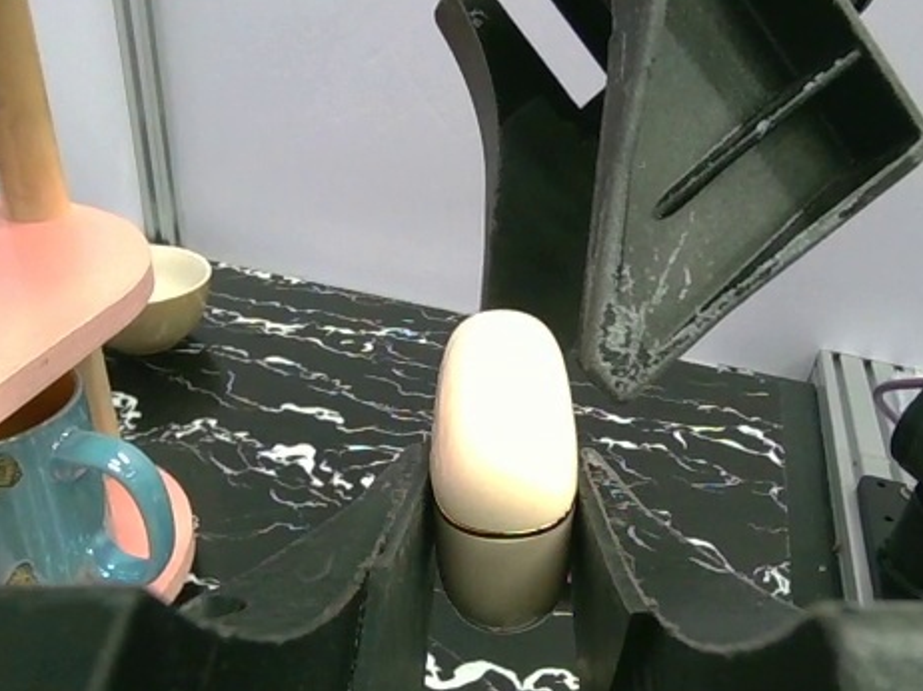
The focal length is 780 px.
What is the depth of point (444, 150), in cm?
76.3
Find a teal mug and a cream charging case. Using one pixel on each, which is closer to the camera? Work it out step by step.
Teal mug: pixel (12, 512), depth ≈ 33.4 cm
Cream charging case: pixel (504, 440), depth ≈ 11.2 cm
Comparison: 11.2 < 33.4
Answer: cream charging case
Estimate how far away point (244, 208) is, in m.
0.853
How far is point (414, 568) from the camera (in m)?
0.101
